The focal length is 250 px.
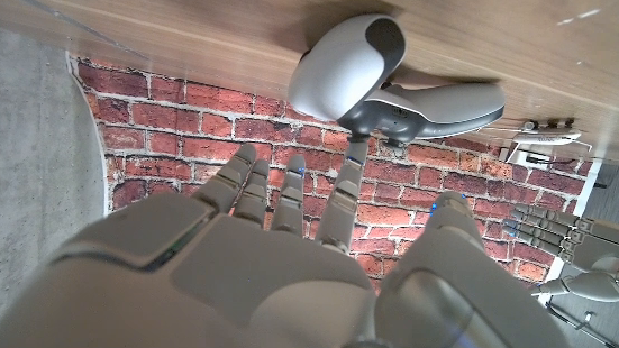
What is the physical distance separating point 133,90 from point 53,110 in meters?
0.193

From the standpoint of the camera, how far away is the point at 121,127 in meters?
0.699

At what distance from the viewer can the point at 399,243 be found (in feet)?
2.974

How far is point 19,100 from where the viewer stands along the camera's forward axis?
0.448m

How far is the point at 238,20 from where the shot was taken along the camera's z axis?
160 millimetres

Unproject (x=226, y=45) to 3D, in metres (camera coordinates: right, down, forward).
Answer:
(-0.077, -0.110, 0.229)

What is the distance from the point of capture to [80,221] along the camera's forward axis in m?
0.661

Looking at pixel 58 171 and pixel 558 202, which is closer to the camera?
pixel 58 171

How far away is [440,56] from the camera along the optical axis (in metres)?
0.152

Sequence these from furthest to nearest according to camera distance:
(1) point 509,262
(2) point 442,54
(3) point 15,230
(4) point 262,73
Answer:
(1) point 509,262
(3) point 15,230
(4) point 262,73
(2) point 442,54

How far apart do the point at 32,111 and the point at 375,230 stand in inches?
34.71

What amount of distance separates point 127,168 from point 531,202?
4.604 feet

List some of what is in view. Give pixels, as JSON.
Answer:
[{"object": "controller", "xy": [372, 73]}]

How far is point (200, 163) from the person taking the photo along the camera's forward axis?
2.481 ft

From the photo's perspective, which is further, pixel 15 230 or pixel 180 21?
pixel 15 230

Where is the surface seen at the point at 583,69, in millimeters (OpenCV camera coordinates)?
(143, -51, 131)

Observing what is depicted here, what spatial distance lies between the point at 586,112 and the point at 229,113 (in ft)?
2.358

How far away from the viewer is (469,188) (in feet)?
2.891
